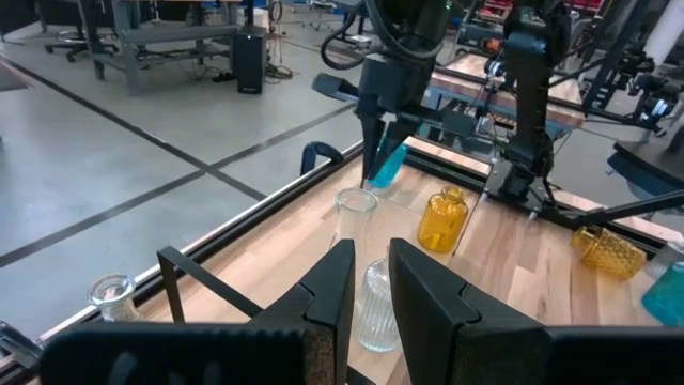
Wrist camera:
closer to camera: the spot at [112, 92] or the spot at [593, 82]?
the spot at [593, 82]
How do the spot at [535, 59] and the spot at [441, 79] compare, which is closer to the camera?
the spot at [535, 59]
If I'm looking through this camera, how far away is the spot at [78, 103]?
2.87 meters
The spot at [311, 106] is how far from the camera?
3.60 meters
Is the spot at [157, 218] less than 0.9 meters out from the lens?
no
